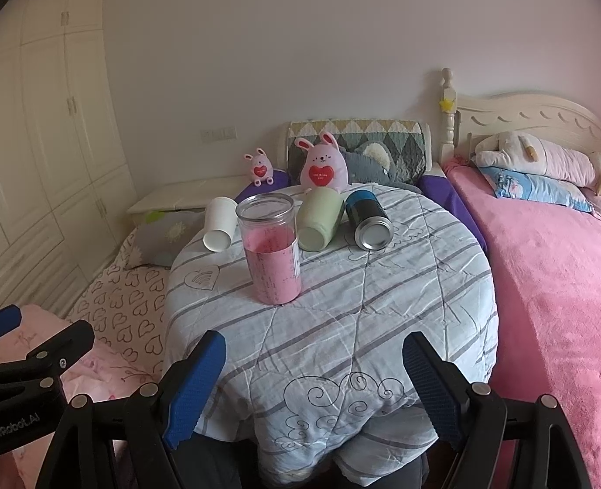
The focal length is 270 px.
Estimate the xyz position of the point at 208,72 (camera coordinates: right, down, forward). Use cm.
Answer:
(-56.7, -105.8, 133.8)

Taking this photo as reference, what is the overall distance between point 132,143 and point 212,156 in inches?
30.97

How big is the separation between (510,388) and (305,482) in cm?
49.1

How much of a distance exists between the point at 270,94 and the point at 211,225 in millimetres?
1205

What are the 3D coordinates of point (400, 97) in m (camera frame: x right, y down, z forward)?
(0.502, -0.775, 1.180)

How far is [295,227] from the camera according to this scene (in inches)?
12.58

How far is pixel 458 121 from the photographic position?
1114mm

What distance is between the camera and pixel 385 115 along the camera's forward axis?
4.139 ft

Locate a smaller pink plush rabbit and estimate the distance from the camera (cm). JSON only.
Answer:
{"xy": [259, 169], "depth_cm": 115.7}

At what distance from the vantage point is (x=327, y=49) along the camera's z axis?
1133 mm

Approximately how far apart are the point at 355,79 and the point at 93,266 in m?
2.142

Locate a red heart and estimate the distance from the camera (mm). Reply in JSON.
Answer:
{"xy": [322, 176], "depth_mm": 605}

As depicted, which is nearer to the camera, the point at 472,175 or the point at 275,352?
the point at 275,352

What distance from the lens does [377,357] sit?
261mm

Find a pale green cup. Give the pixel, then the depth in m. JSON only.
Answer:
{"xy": [320, 225], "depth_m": 0.425}

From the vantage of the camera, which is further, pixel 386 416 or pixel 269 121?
pixel 269 121

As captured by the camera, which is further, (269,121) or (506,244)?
(269,121)

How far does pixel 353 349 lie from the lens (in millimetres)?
274

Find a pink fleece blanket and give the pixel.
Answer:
(580, 315)

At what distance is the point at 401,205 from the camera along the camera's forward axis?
55.2cm

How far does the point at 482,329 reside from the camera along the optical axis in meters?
0.284
